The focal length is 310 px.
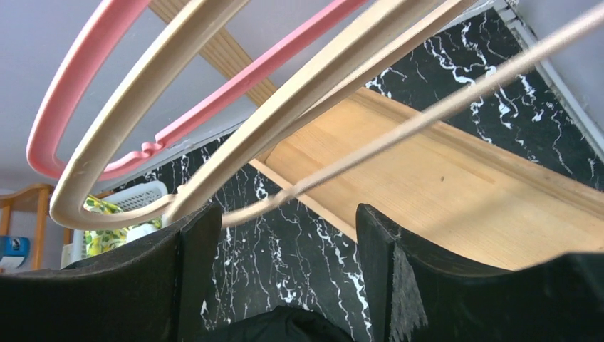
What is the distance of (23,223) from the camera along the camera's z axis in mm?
681

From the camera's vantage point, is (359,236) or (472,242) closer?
(359,236)

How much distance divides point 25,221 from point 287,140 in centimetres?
61.3

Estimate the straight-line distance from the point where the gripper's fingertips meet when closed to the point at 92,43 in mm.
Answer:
143

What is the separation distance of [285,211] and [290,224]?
0.097 feet

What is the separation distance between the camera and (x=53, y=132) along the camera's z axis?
204 millimetres

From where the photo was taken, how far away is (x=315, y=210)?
53.0cm

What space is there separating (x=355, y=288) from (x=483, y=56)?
467 millimetres

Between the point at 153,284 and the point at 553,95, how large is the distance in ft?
2.025

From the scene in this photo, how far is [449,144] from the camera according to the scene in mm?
512

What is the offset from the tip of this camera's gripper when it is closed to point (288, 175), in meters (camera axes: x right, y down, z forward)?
(-0.020, -0.015, 0.472)

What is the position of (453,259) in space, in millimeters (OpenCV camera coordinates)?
(39, 22, 80)

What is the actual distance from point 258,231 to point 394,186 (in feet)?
0.912

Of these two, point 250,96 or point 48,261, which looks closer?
point 250,96

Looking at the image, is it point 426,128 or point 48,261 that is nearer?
point 426,128

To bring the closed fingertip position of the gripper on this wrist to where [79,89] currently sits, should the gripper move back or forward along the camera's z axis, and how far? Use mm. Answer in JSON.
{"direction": "forward", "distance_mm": 37}

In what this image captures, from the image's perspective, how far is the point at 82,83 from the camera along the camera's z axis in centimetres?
18.3

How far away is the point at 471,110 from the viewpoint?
52.8 cm

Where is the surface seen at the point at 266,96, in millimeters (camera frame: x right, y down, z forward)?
(-62, -133, 528)

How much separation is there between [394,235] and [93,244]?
2.418 ft

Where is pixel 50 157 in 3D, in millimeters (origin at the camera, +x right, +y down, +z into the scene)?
(-180, -12, 219)

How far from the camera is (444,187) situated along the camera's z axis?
1.655ft

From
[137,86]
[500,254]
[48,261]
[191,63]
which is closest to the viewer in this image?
[137,86]

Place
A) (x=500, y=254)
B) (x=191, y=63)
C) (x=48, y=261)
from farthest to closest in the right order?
(x=48, y=261), (x=191, y=63), (x=500, y=254)

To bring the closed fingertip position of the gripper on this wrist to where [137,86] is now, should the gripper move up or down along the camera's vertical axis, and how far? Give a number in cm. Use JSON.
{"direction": "up", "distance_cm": 5.7}

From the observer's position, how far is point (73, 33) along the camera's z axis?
460mm

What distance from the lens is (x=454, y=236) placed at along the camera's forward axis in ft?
1.572
